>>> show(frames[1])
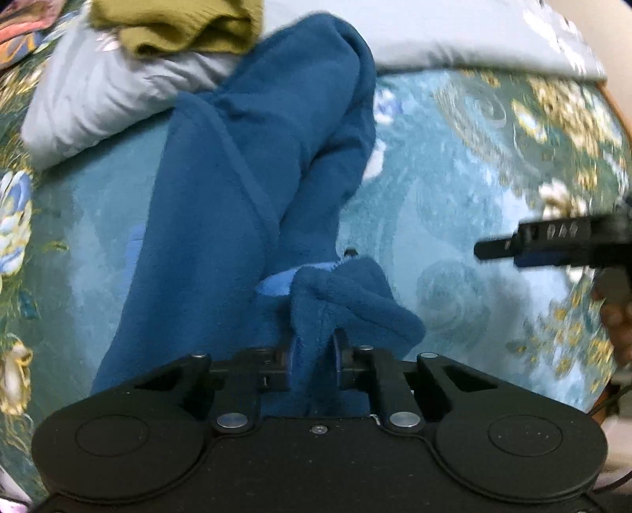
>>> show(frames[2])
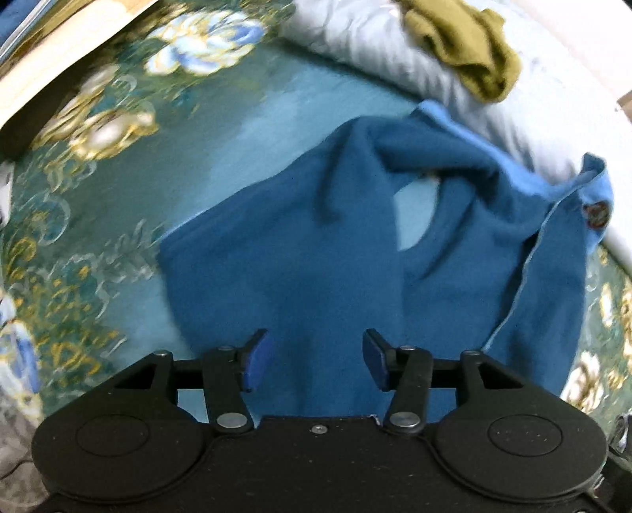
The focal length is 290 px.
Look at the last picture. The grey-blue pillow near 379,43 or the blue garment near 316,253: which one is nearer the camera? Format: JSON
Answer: {"answer": "blue garment"}
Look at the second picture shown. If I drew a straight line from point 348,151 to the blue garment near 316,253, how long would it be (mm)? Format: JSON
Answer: {"answer_mm": 106}
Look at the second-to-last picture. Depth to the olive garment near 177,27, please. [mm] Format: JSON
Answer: {"answer_mm": 210}
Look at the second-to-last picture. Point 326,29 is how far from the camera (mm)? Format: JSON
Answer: {"answer_mm": 263}
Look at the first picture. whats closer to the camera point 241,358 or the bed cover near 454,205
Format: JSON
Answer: {"answer": "point 241,358"}
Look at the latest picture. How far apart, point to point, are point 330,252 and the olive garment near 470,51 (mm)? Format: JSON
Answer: {"answer_mm": 332}
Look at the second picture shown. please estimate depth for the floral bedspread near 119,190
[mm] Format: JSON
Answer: {"answer_mm": 264}
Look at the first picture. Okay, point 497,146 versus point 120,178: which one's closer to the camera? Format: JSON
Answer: {"answer": "point 120,178"}
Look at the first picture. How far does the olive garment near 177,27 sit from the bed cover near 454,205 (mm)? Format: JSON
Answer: {"answer_mm": 368}
